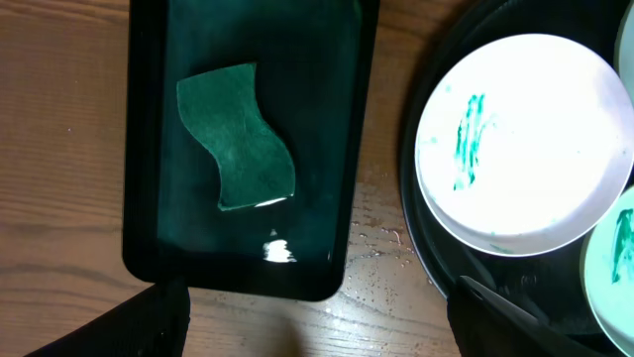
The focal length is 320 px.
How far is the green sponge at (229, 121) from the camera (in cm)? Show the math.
True span ≈ 11.5 cm
Edges: (210, 71), (262, 203)
Span in pixels = √((262 - 210)² + (203 - 71)²) = 142 px
Distance from the camera = focal length × true span / span in pixels = 320 × 11.5 / 142 = 25.9 cm
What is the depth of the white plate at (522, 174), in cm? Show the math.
True span ≈ 19.1 cm
Edges: (524, 35), (524, 255)
Span in pixels = 255 - 35 = 220 px
Distance from the camera = focal length × true span / span in pixels = 320 × 19.1 / 220 = 27.8 cm
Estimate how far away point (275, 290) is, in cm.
29.8
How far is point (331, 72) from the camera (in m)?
0.286
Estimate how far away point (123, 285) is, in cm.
31.2
